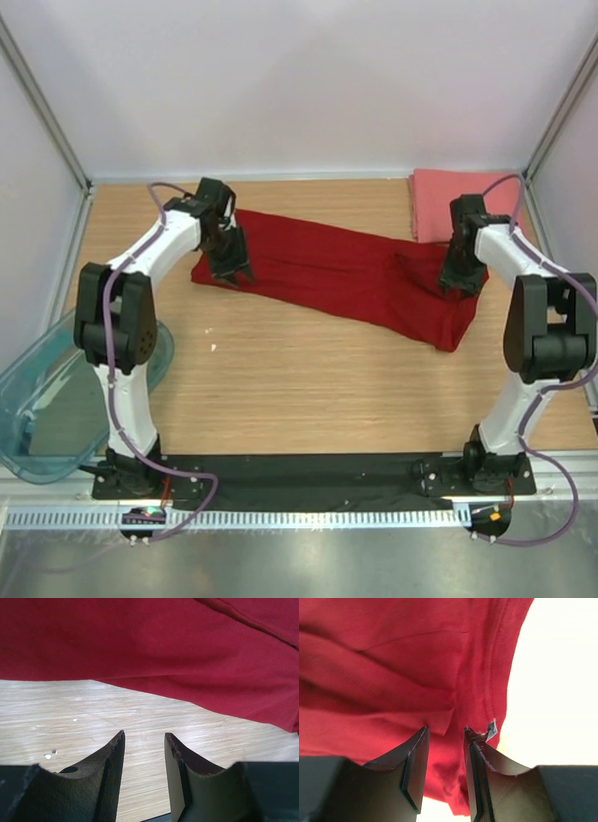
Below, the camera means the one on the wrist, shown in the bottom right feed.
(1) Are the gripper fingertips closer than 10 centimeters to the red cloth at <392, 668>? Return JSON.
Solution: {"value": true}
